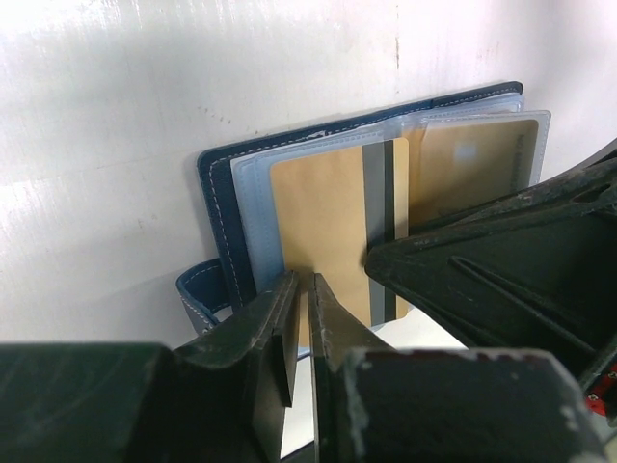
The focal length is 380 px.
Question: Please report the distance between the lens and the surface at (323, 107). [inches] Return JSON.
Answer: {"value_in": 5.4}

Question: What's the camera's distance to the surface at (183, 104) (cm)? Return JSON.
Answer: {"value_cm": 11.3}

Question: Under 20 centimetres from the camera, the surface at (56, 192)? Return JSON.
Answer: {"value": true}

